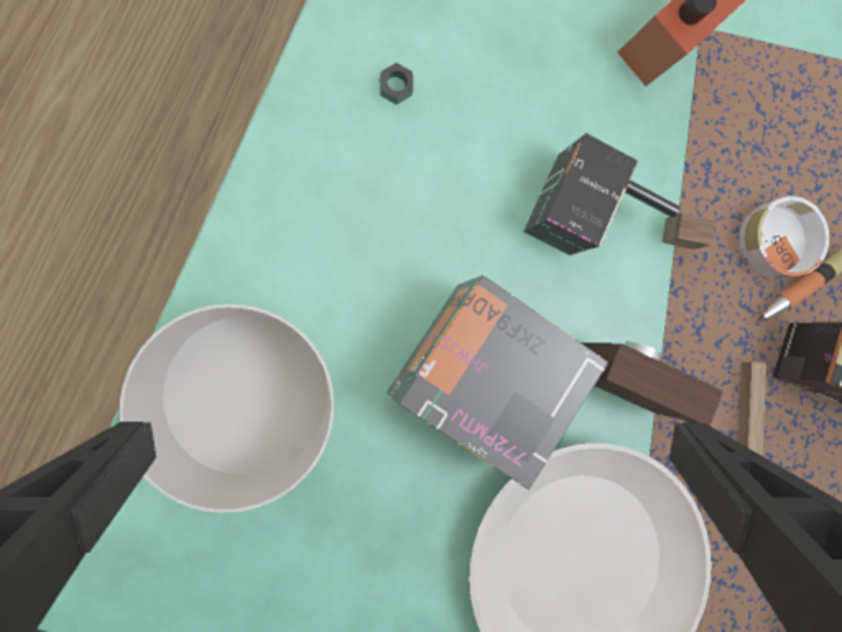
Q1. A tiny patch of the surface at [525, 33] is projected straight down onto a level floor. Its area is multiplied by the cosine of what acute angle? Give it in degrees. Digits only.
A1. 0

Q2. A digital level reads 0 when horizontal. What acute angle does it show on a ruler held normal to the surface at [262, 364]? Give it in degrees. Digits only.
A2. 90

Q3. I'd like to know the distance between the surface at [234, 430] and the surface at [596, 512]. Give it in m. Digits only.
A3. 0.300

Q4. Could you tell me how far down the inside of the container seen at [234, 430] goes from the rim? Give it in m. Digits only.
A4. 0.087

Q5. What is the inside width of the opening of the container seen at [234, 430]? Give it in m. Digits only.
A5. 0.127

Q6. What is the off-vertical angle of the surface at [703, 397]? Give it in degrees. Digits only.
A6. 90

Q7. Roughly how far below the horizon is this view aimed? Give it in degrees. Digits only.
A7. 81

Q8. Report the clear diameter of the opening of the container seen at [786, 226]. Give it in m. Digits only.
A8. 0.061

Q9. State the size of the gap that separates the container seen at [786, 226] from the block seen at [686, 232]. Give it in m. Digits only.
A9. 0.039

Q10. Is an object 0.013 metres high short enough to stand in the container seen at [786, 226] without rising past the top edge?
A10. yes

